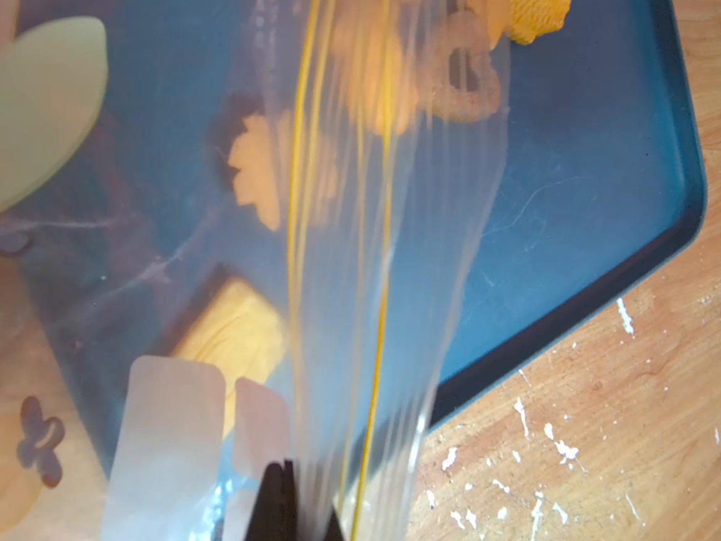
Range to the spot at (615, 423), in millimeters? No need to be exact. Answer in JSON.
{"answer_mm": 296}
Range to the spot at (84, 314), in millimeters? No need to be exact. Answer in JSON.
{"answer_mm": 132}
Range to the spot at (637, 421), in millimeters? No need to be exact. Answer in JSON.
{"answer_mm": 308}
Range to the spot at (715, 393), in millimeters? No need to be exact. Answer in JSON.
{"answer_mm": 355}
